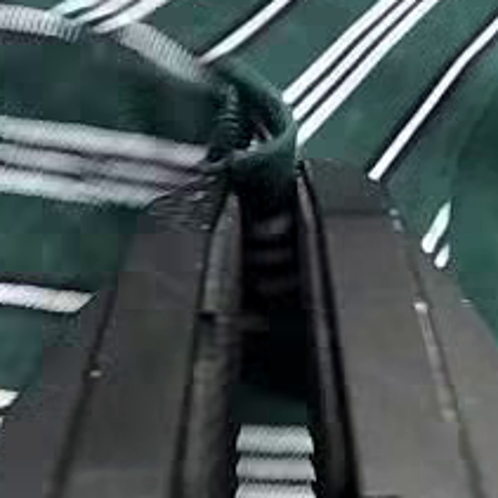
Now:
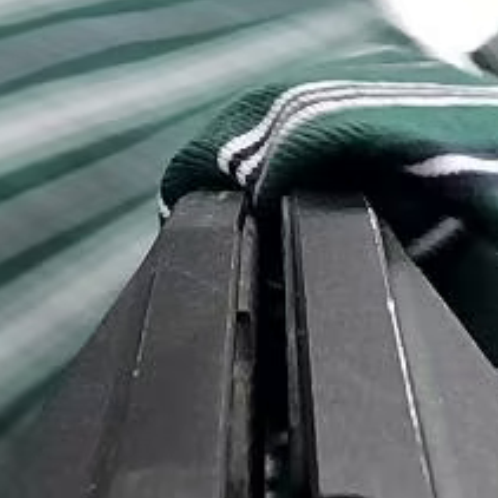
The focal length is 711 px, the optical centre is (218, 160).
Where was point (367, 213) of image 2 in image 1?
on the gripper
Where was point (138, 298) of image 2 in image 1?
on the gripper
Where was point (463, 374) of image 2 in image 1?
on the gripper
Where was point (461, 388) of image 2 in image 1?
on the gripper
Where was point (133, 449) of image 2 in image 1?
on the gripper
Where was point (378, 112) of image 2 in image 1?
moved
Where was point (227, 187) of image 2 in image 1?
on the gripper
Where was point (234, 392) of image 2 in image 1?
on the gripper
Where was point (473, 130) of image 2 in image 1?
moved
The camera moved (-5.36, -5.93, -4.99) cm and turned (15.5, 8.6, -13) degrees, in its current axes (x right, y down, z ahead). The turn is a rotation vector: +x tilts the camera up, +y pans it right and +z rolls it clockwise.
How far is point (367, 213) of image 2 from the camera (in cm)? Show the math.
Match in image 1: it moves with the camera, so can't triangulate
Estimated depth ~ 8.2 cm
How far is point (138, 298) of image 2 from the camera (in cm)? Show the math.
Match in image 1: it moves with the camera, so can't triangulate
Estimated depth ~ 7.0 cm
